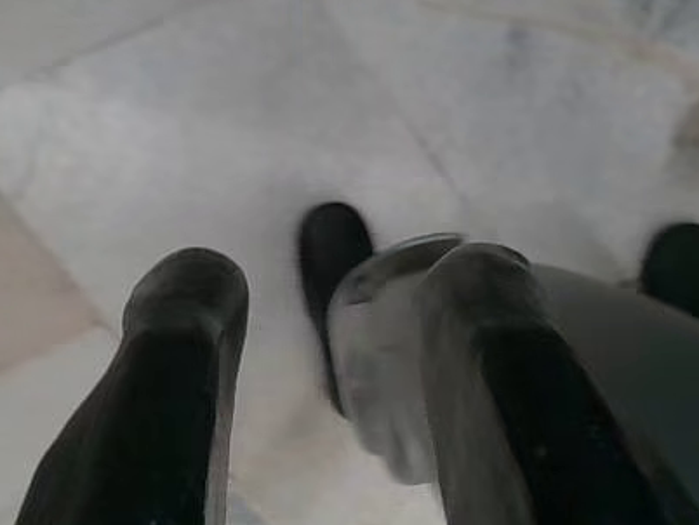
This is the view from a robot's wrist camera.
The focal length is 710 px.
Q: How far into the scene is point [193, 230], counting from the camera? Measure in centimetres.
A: 59.4 centimetres.
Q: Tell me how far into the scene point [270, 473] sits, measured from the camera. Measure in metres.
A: That's 0.626 metres.
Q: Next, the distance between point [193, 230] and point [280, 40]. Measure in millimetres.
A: approx 174 millimetres
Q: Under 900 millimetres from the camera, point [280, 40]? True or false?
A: True.
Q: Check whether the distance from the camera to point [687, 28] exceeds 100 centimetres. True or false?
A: False.
